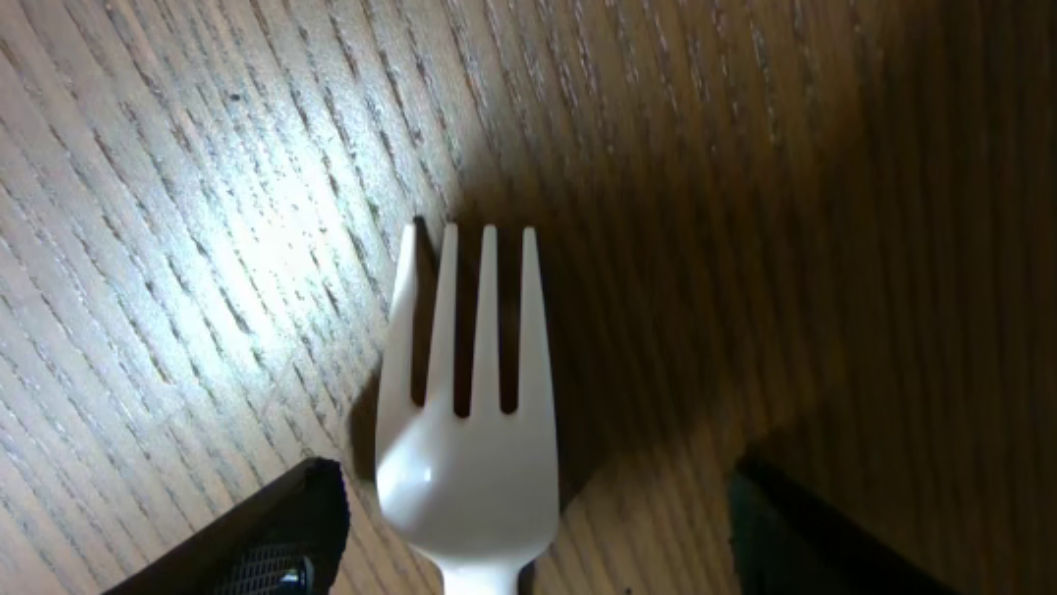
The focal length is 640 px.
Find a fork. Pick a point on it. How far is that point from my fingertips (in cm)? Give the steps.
Where the fingertips would meet: at (526, 494), depth ~ 9.5 cm
Fork: at (468, 470), depth ~ 8.5 cm
Forward = object depth - fingertip depth = 8.5 - 9.5 = -1.0 cm
Right of the fingertips ~ -0.8 cm
Down from the fingertips ~ -0.7 cm
Straight-line distance = sqrt(forward**2 + right**2 + down**2) = sqrt((-1.0)**2 + (-0.8)**2 + (-0.7)**2) = 1.5 cm
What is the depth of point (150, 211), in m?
0.088
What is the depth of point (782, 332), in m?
0.086
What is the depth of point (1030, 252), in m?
0.079
